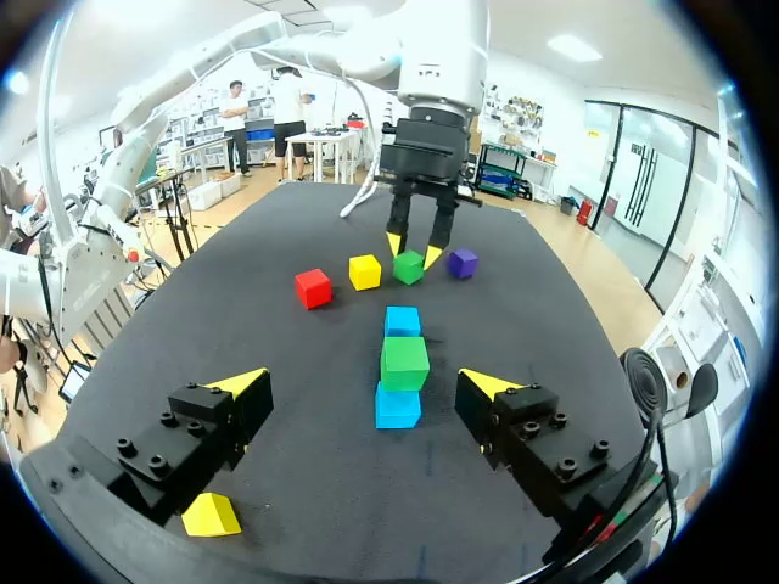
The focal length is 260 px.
Prompt: If the arm carries something sideways from the purple cube at (464, 260) to the red cube at (314, 291), which direction does it move across the picture, left or right?
Response: left

Prompt: Would a camera move just long enough to touch the purple cube at (464, 260) be too short to touch the green cube at (404, 353)?
Response: no

Prompt: To line the purple cube at (464, 260) up vertically with the red cube at (314, 291) in the picture, must the purple cube at (464, 260) slide to the right?
Response: no

